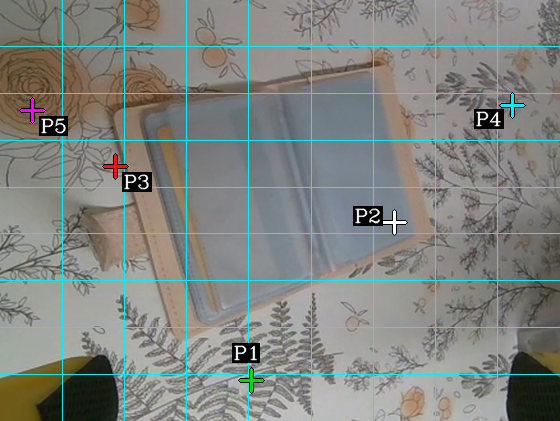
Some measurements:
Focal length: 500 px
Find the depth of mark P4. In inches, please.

13.7

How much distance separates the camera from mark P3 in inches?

8.5

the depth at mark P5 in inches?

7.9

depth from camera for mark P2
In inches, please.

10.8

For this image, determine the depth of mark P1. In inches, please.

9.5

